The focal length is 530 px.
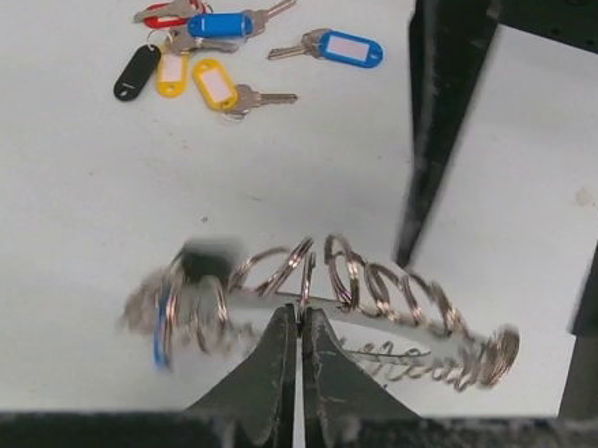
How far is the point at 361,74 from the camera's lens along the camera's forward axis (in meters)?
0.400

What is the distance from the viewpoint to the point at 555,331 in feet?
1.064

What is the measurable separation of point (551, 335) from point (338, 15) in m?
0.281

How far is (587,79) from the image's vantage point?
0.401 meters

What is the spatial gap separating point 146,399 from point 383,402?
25.8 centimetres

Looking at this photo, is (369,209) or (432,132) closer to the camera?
(432,132)

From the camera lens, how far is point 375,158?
372 mm

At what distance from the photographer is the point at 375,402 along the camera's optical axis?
0.083m

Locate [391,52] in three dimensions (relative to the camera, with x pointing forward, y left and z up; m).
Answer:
(0.409, -0.070, 0.129)

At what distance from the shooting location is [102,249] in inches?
13.61

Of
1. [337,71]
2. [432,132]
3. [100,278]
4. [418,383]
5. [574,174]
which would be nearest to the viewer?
[432,132]

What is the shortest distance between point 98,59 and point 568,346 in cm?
38.4

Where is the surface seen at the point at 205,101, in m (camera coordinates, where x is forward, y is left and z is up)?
(0.391, 0.068, 0.088)

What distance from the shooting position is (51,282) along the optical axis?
0.337 metres

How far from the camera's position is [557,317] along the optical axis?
0.328m

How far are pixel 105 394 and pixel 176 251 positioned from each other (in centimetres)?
9.7

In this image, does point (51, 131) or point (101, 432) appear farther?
point (51, 131)

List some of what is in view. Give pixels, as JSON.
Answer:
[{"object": "keyring", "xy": [384, 294]}]
